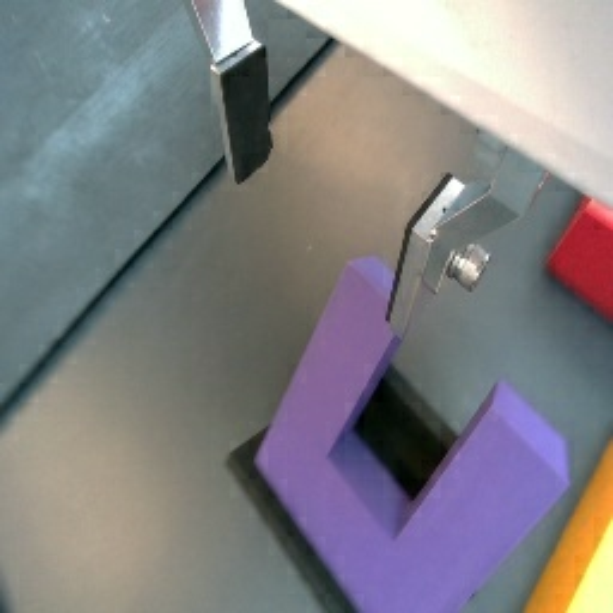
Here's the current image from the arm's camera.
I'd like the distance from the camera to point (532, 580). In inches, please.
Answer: 7.7in.
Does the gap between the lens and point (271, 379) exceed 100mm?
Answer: Yep
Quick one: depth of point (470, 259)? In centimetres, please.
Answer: Looks like 11.8cm.
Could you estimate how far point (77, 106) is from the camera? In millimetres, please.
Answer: Approximately 258mm.
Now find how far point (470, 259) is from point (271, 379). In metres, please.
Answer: Close to 0.155m.
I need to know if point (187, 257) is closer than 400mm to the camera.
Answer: Yep
